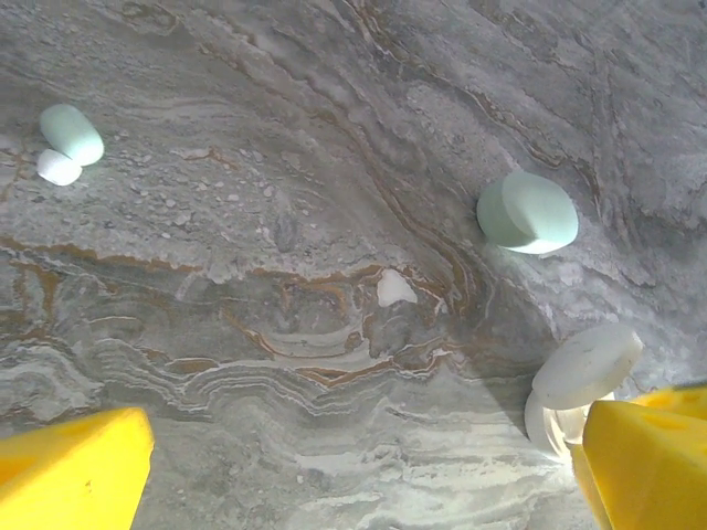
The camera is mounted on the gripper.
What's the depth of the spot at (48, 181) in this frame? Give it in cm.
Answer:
about 15 centimetres
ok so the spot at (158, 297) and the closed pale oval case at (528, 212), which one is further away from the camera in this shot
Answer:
the closed pale oval case at (528, 212)
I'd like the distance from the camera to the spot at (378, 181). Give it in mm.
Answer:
about 218 millimetres
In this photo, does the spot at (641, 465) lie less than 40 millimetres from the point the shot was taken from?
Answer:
no
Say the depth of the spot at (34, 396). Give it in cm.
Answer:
about 13 centimetres
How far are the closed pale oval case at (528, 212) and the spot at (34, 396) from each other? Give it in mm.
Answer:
about 221 millimetres
